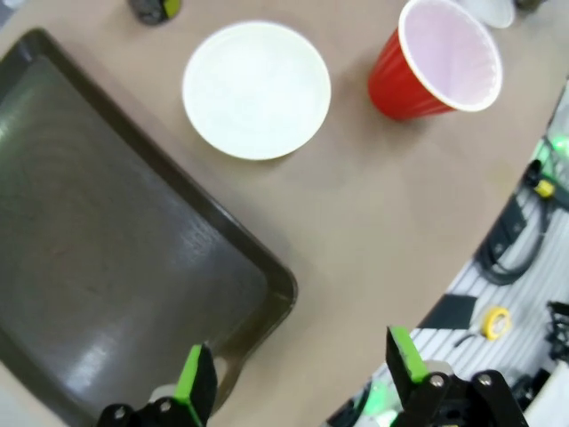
<question>Checking: how far is the surface at (492,388) from my camera right now, in centimeters?</question>
<answer>The camera is 7.7 centimetres from the surface at (492,388).</answer>
<question>Straight-line distance, the surface at (247,220) to the surface at (376,235), in centimeters?</question>
<answer>Roughly 12.5 centimetres in a straight line.</answer>
<question>Depth estimate for the surface at (376,235), please. Give it in centimeters.</question>
<answer>Maybe 30.5 centimetres.</answer>
<question>What's the depth to the surface at (247,220), in centimeters?</question>
<answer>Approximately 28.4 centimetres.</answer>
<question>What's the range from the camera to the surface at (220,161), in centimeters?</question>
<answer>The camera is 27.7 centimetres from the surface at (220,161).</answer>
<question>What's the distance from my viewpoint to the surface at (115,358), in centimeters?</question>
<answer>I'd estimate 26.4 centimetres.</answer>
<question>Tell me the distance from the viewpoint to the surface at (140,105). Give it in centimeters.</question>
<answer>That's 26.2 centimetres.</answer>
